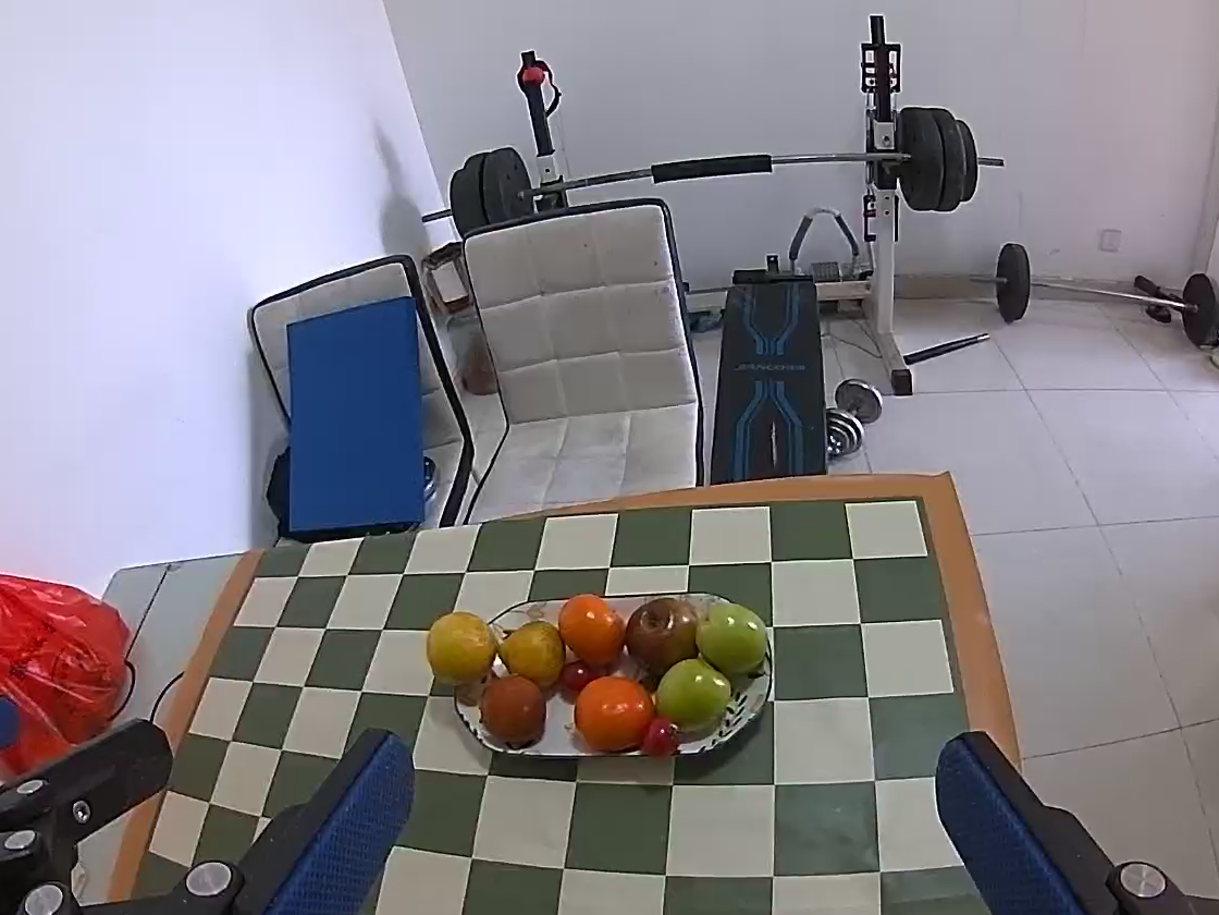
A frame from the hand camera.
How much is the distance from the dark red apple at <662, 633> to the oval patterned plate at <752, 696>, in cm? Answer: ~8.9 cm
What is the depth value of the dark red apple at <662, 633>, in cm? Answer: It's 53.5 cm away.
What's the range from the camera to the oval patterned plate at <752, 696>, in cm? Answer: Approximately 53.0 cm.
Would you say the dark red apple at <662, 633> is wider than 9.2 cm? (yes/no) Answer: No.
